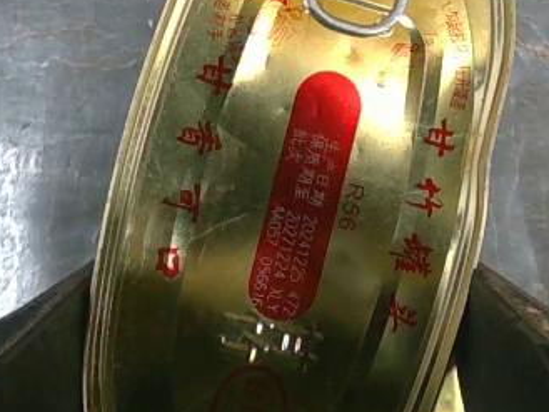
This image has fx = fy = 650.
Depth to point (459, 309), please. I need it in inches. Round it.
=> Approximately 5 inches.
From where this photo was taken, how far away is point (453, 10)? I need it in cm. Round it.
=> Approximately 13 centimeters.
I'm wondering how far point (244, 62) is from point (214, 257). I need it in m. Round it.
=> Approximately 0.04 meters.
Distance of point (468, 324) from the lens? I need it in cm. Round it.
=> Approximately 13 centimeters.
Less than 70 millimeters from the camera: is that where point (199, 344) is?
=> No.
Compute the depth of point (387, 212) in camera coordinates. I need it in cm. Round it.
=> Approximately 13 centimeters.
